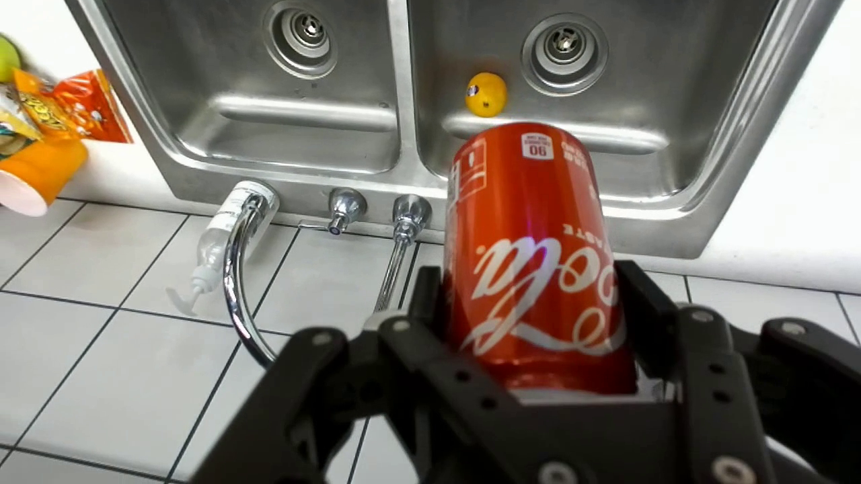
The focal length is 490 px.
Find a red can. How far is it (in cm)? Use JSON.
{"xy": [536, 321], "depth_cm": 12.8}
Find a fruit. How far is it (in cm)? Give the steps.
Location: (485, 91)
Edge pixels: (481, 116), (492, 73)
Size in pixels = sqrt((492 - 481)**2 + (116 - 73)**2) = 44 px
Actual size ~ 6.1 cm
Depth = focal length * actual size / size in pixels = 490 * 6.1 / 44 = 67.9 cm
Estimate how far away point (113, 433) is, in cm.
58.6
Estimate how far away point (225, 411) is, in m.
0.600
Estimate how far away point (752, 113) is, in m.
0.534
